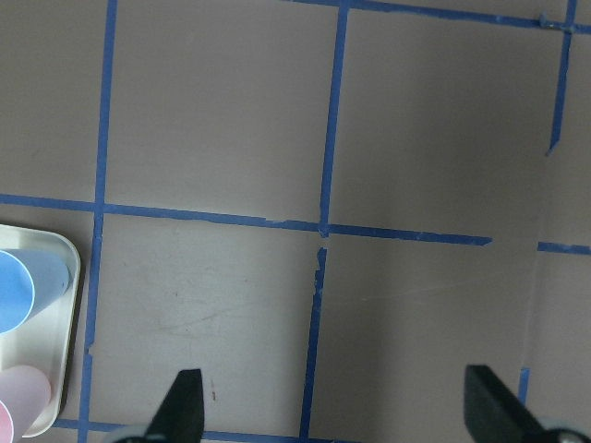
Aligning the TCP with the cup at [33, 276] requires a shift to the left.
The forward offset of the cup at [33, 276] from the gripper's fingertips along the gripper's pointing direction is 21.3 centimeters.
